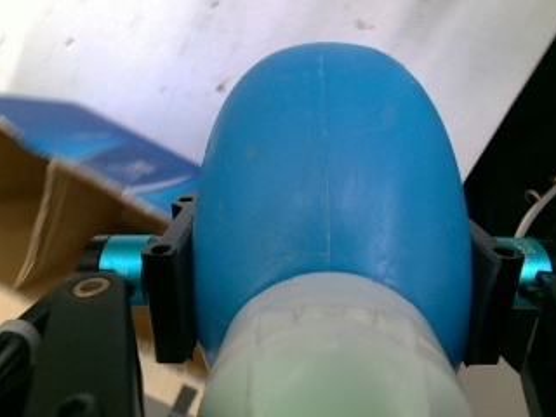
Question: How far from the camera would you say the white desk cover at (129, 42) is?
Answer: About 36.3 cm from the camera.

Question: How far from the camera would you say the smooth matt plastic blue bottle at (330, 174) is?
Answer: About 7.7 cm from the camera.

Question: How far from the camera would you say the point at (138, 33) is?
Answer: About 36.1 cm from the camera.

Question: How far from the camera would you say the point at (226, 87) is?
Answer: About 36.7 cm from the camera.

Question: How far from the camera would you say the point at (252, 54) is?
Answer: About 35.9 cm from the camera.

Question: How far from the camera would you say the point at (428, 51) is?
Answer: About 35.0 cm from the camera.

